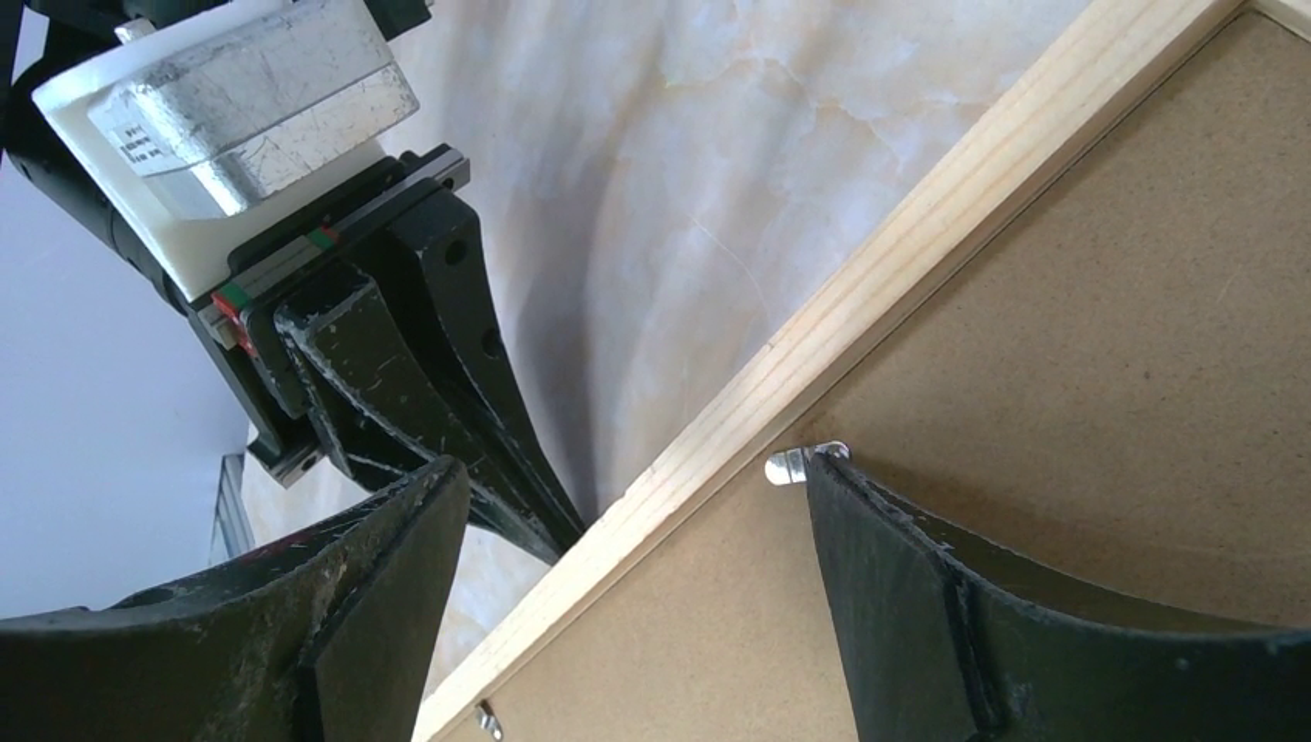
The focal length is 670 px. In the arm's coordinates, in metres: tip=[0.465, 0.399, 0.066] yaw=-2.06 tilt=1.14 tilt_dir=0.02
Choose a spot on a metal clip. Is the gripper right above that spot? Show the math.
Metal clip: pixel (795, 458)
Spot straight below the gripper: (714, 461)
Offset right in the image ~ 0.017 m
Offset up in the image ~ 0.001 m
Image right, in the arm's axes = (cos(yaw), sin(yaw)) = (cos(-2.06), sin(-2.06)) = (-0.470, -0.883)
Image up, in the arm's axes = (-sin(yaw), cos(yaw)) = (0.883, -0.470)
Move = offset right * image right + offset up * image up = 0.017 * (-0.470, -0.883) + 0.001 * (0.883, -0.470) = (-0.007, -0.015) m
Goal = tip + move = (0.465, 0.399) + (-0.007, -0.015) = (0.458, 0.384) m
Distance to move = sqrt((-0.007)**2 + (-0.015)**2) = 0.017 m
Lined up (within 0.02 m)? 0.017 < 0.02, so yes
